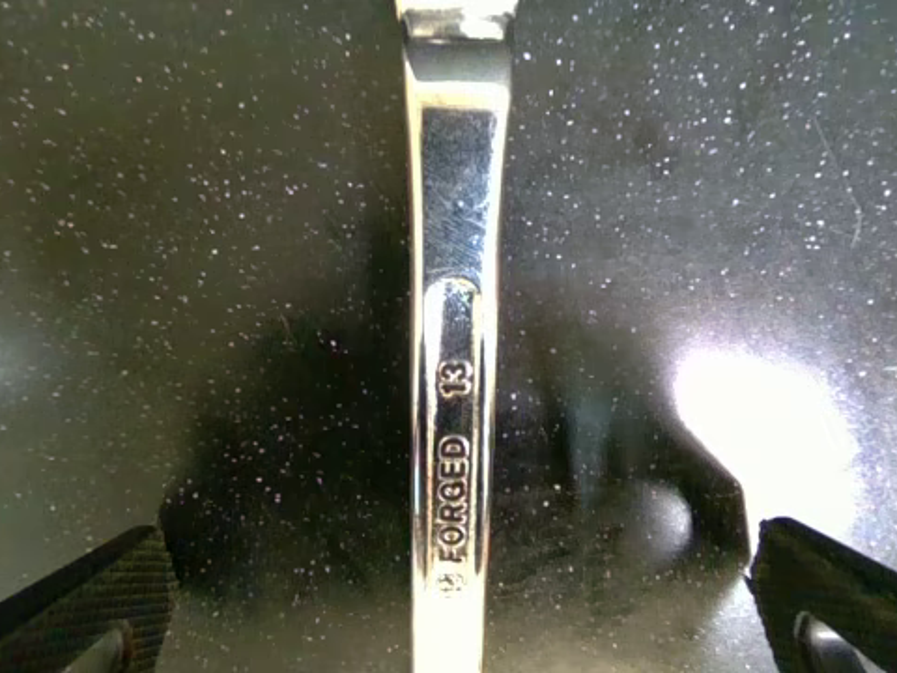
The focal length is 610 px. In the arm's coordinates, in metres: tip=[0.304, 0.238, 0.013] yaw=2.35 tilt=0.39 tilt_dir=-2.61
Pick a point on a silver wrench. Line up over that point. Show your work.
Silver wrench: at (458, 485)
Where the gripper would land: (449, 562)
Gap right in the image: about 0.001 m
Gap up in the image: about 0.013 m
Image right, in the arm's axes = (cos(yaw), sin(yaw)) = (cos(2.35), sin(2.35)) = (-0.703, 0.711)
Image up, in the arm's axes = (-sin(yaw), cos(yaw)) = (-0.711, -0.703)
Move = gap right * image right + gap up * image up = 0.001 * (-0.703, 0.711) + 0.013 * (-0.711, -0.703) = (-0.010, -0.008) m
New position = tip + move = (0.304, 0.238) + (-0.010, -0.008) = (0.294, 0.230) m
Distance to move = sqrt((-0.010)^2 + (-0.008)^2) = 0.013 m
Lined up before moving (within 0.02 m)? 0.013 < 0.02, so yes
